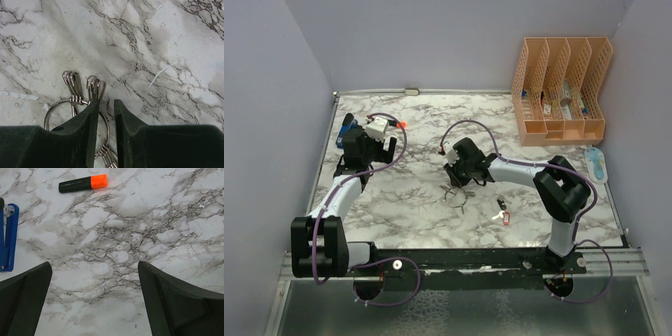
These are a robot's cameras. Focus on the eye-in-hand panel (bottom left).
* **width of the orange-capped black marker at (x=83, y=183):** 2.5 centimetres
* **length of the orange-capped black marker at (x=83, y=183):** 10.5 centimetres
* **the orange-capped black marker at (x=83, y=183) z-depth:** 31.1 centimetres
